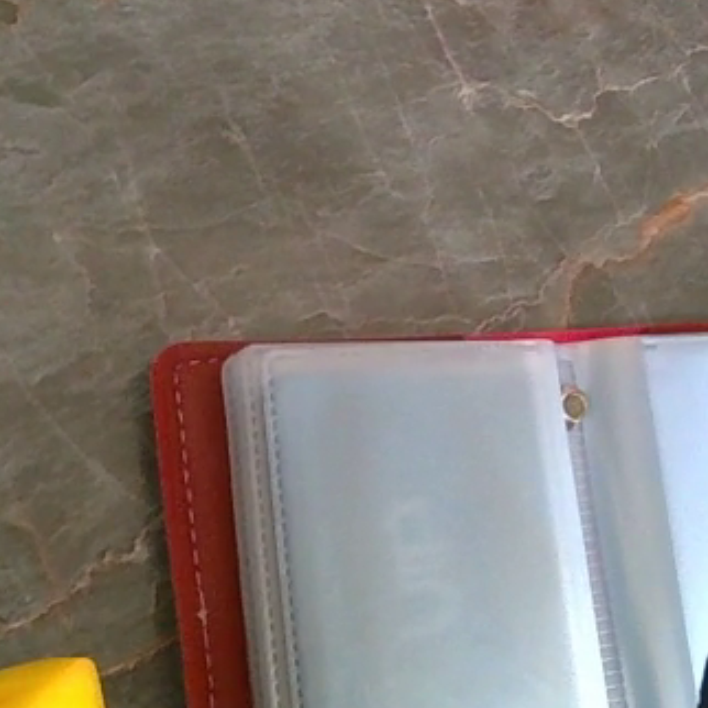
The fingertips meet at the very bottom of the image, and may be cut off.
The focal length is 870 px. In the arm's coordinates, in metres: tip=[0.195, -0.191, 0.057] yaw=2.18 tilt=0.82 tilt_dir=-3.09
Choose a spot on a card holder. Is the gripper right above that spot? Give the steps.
Card holder: at (418, 596)
Spot straight below the gripper: (284, 668)
Gap right in the image ≈ 0.023 m
Gap up in the image ≈ 0.010 m
Image right, in the arm's axes = (cos(yaw), sin(yaw)) = (cos(2.18), sin(2.18)) = (-0.572, 0.820)
Image up, in the arm's axes = (-sin(yaw), cos(yaw)) = (-0.820, -0.572)
Move = gap right × image right + gap up × image up = 0.023 × (-0.572, 0.820) + 0.010 × (-0.820, -0.572) = (-0.021, 0.013) m
New position = tip + move = (0.195, -0.191) + (-0.021, 0.013) = (0.174, -0.178) m
Length of the move = √((-0.021)² + 0.013²) = 0.025 m
Lined up (within 0.02 m)? 0.025 ≥ 0.02, so no
